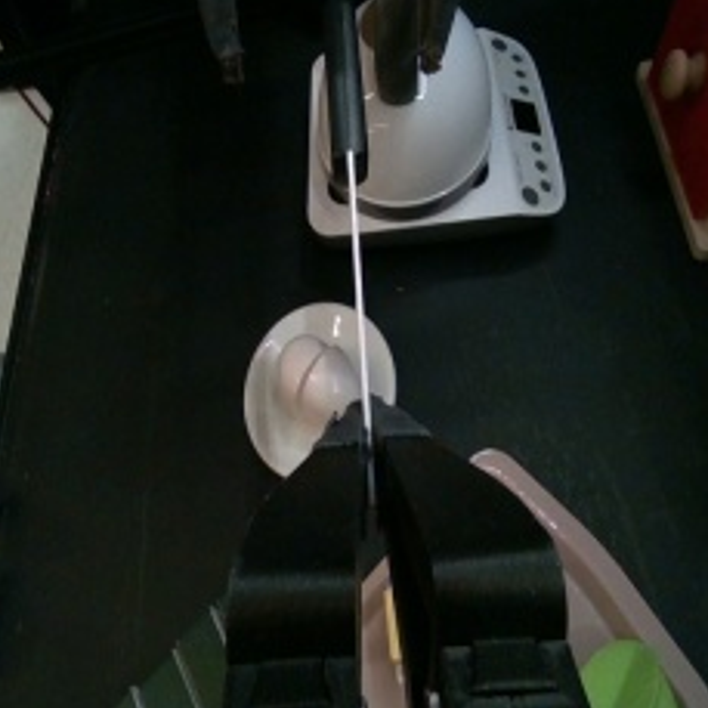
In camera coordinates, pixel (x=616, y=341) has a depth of 33.5 centimetres.
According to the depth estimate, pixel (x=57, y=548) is 31.3 centimetres from the camera.
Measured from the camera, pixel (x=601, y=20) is 48.4 centimetres away.
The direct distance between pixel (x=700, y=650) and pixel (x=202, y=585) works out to 27.8 centimetres.
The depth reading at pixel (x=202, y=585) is 29.2 centimetres.
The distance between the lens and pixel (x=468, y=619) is 7.1 centimetres.
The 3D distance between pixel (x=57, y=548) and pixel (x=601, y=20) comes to 58.4 centimetres.
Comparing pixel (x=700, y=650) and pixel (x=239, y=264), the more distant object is pixel (x=239, y=264).
